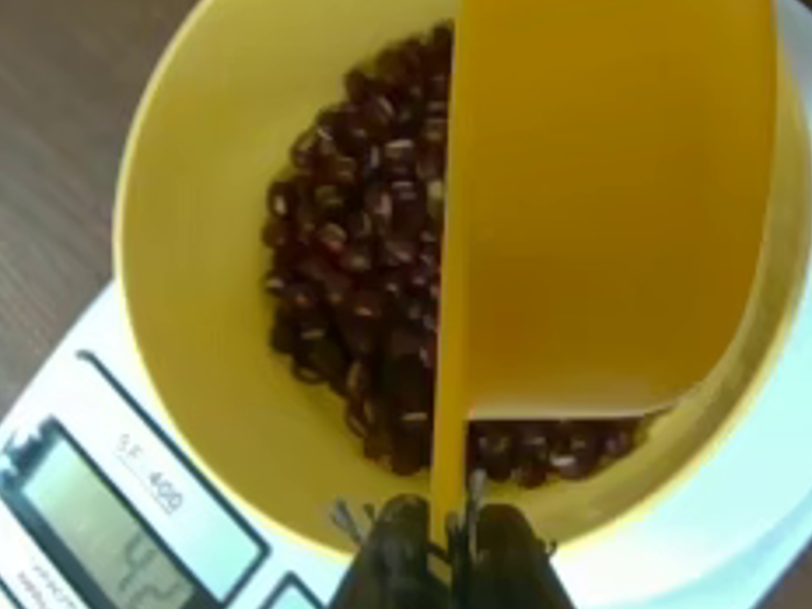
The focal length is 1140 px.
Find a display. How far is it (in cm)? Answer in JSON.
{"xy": [106, 540], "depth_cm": 25.6}
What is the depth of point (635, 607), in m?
0.219
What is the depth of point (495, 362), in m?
0.102
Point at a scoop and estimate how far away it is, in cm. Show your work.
Location: (610, 33)
Endpoints: (445, 178), (763, 200)
Span in pixels = sqrt((763 - 445)**2 + (200 - 178)**2) = 319 px
Real span ~ 3.1 cm
Distance from the camera = focal length * real span / span in pixels = 1140 * 3.1 / 319 = 11.1 cm
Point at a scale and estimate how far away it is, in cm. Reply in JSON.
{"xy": [152, 596], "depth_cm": 25.0}
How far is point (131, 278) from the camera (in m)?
0.200
